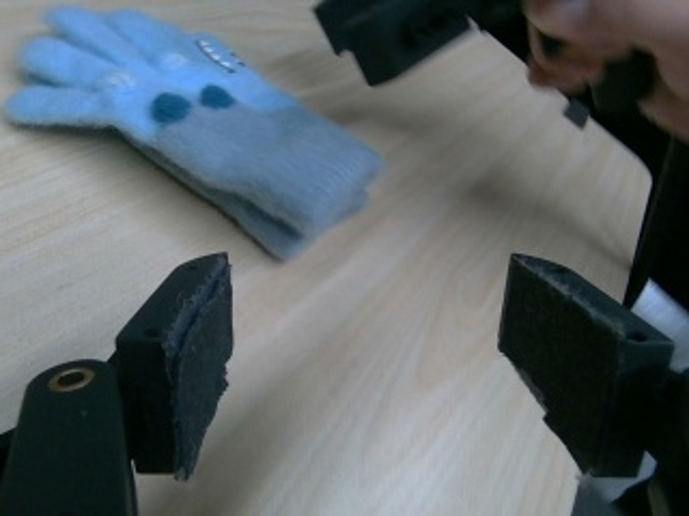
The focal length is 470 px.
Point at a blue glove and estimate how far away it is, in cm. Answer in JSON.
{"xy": [147, 80], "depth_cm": 16.7}
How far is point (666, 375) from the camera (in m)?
0.069
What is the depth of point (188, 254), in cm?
15.8
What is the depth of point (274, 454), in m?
0.133
